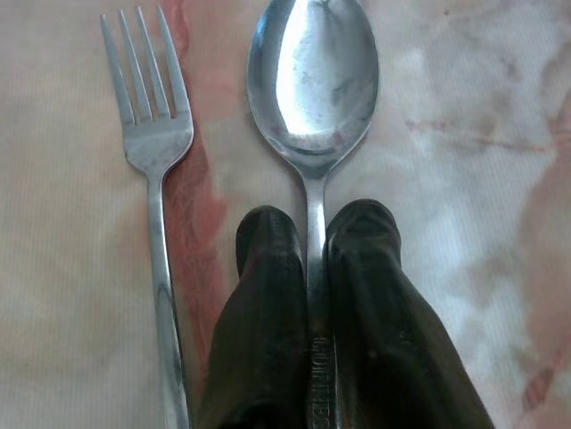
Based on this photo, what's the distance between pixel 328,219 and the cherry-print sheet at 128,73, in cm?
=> no cherry-print sheet visible
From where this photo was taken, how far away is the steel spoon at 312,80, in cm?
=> 11.1 centimetres
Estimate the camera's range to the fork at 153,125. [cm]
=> 11.6 centimetres
